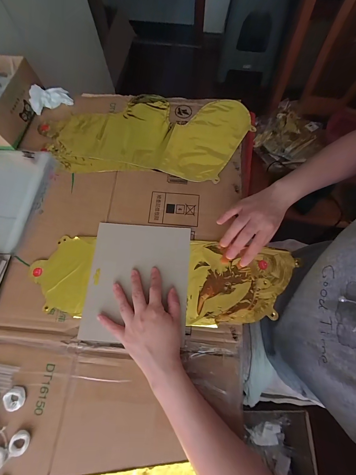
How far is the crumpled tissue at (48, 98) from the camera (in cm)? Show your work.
Edges: (28, 100), (73, 101)
Actual size ~ 9.7 cm
Size in the image = sqrt((73 - 28)**2 + (101 - 100)**2) = 45 px
Focal length ~ 220 px
Depth = focal length * actual size / size in the image = 220 * 9.7 / 45 = 47.4 cm
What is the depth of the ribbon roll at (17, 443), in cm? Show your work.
Edges: (24, 429), (13, 457)
Actual size ~ 4.0 cm
Size in the image = sqrt((24 - 13)**2 + (457 - 429)**2) = 30 px
Depth = focal length * actual size / size in the image = 220 * 4.0 / 30 = 29.3 cm
